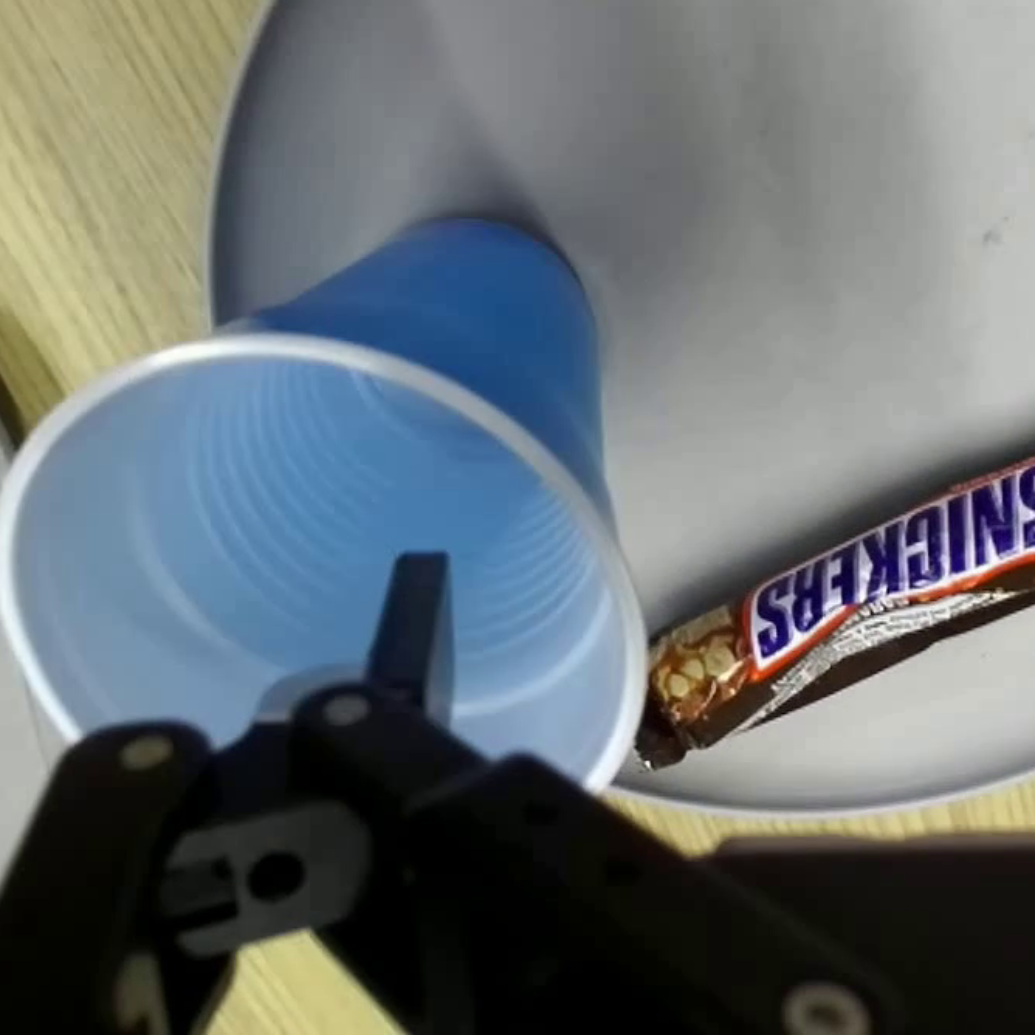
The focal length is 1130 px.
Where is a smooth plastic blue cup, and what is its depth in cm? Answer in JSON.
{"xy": [371, 428], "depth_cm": 25.6}
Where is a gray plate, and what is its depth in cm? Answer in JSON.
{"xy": [990, 188], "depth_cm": 23.6}
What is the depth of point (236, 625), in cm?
20.2
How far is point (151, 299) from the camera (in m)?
0.27
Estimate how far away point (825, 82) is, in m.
0.23
